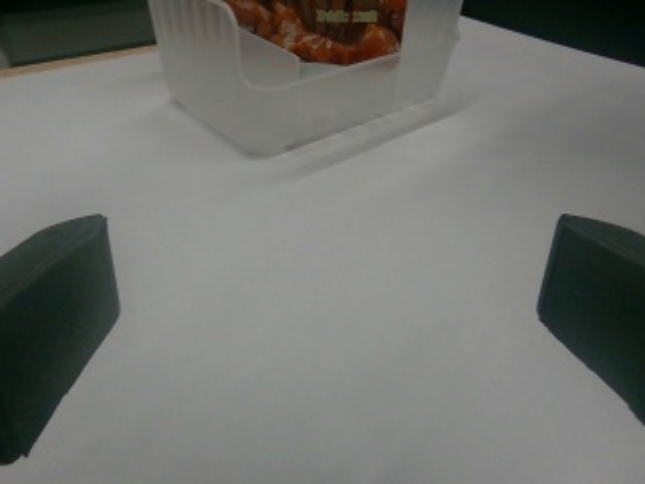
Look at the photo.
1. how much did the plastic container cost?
can't tell from the photo
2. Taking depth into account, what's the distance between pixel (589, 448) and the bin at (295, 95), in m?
approx. 0.23 m
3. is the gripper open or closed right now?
it's open
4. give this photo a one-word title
container
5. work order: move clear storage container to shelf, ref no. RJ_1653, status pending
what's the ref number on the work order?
the ref number is RJ_1653.
